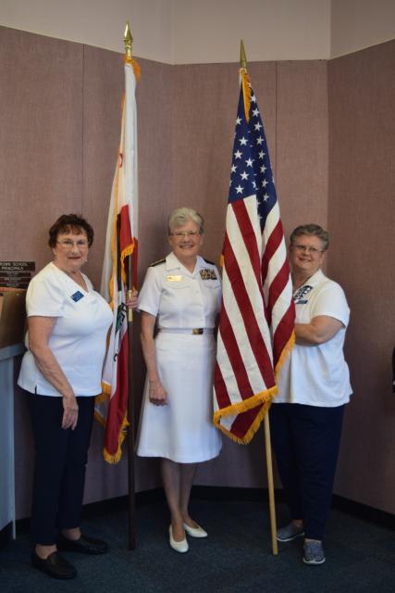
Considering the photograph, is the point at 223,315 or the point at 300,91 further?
the point at 300,91

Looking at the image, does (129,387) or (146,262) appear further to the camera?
(146,262)

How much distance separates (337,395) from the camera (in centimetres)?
303

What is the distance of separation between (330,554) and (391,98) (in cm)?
245

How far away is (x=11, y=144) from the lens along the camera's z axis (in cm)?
328

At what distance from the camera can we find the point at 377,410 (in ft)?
11.4

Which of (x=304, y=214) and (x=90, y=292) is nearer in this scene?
(x=90, y=292)

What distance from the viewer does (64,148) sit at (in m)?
3.43

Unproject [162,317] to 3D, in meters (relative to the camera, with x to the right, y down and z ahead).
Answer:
(-0.18, 0.11, 3.16)

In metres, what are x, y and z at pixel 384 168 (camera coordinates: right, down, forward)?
(1.05, -0.72, 3.42)

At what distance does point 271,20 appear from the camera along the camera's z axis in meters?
3.75

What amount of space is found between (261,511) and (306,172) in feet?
6.77

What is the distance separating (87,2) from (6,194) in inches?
48.4

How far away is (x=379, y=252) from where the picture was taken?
3.45m

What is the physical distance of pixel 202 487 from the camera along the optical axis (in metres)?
3.86

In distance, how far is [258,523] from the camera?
3439 mm

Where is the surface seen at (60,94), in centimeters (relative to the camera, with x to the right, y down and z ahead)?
(-77, -113, 342)

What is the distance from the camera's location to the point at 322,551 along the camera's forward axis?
9.77ft

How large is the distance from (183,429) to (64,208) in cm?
139

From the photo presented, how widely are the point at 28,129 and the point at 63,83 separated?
34cm

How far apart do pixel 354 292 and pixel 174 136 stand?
4.84 ft
